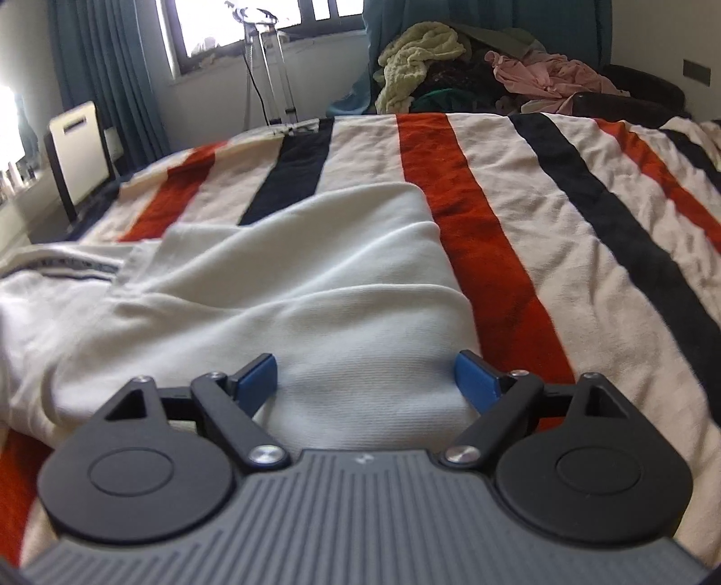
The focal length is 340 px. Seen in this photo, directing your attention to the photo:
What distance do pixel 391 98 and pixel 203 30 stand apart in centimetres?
129.7

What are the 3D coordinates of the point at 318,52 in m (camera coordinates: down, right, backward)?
(-1.198, -0.260, -1.428)

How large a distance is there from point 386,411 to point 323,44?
6.011ft

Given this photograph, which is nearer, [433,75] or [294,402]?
[294,402]

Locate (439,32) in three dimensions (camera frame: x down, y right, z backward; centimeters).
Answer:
(-113.3, 31.8, -118.1)

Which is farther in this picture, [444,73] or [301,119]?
[301,119]

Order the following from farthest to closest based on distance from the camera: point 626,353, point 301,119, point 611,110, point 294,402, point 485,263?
point 301,119 > point 611,110 > point 485,263 > point 626,353 > point 294,402

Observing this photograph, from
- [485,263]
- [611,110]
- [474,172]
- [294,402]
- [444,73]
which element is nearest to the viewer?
[294,402]

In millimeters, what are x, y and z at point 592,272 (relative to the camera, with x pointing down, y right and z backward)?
(-10, 203, -257)

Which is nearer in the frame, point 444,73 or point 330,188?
point 330,188

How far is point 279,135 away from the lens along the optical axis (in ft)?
1.889

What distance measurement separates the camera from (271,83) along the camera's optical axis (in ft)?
4.744

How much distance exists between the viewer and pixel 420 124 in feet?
1.782

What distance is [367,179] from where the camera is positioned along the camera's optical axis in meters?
0.439

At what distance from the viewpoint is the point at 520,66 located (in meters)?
1.062

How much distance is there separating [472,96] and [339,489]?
136.3 cm

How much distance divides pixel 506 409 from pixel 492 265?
0.727 feet

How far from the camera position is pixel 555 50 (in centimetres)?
132.7

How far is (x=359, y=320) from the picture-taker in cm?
15.9

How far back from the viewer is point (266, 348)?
0.518ft

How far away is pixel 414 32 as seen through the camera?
1.210 metres

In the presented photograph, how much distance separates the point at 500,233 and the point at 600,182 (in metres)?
0.237

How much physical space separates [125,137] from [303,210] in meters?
2.004
